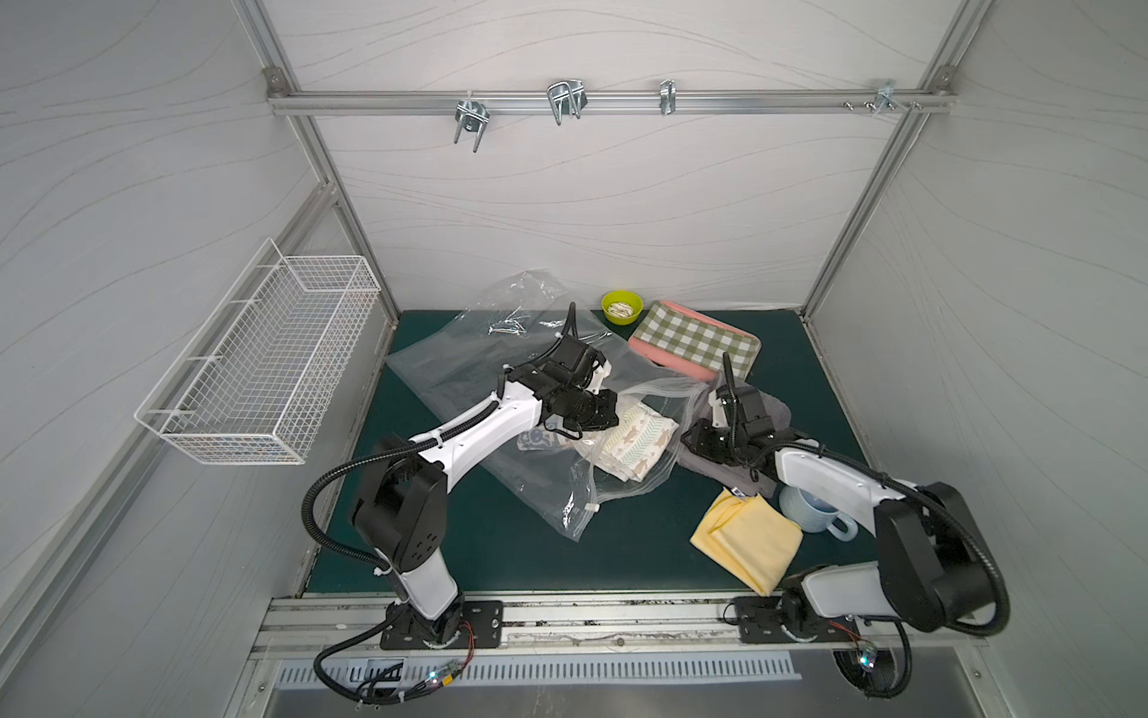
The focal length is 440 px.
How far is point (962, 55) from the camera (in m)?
0.768
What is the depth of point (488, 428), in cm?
53.5
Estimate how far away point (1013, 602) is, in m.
0.692
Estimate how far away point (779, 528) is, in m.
0.853
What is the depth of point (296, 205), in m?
0.868
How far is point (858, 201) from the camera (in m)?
1.011
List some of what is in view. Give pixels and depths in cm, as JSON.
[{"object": "yellow folded towel", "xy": [751, 537], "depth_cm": 84.0}, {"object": "small metal bracket", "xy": [667, 99], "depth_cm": 79.8}, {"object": "white slotted cable duct", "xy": [473, 668], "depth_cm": 71.7}, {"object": "metal hook bracket", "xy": [884, 94], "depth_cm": 78.0}, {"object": "white wire basket", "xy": [258, 383], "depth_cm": 69.7}, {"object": "metal u-bolt hook", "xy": [565, 97], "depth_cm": 78.6}]
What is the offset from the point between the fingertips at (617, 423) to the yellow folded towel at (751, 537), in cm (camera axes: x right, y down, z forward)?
25.7, 21.7, -0.9
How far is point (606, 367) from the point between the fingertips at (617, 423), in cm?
11.4
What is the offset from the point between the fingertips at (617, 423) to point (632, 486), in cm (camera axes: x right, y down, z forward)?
3.4, 13.9, 5.5
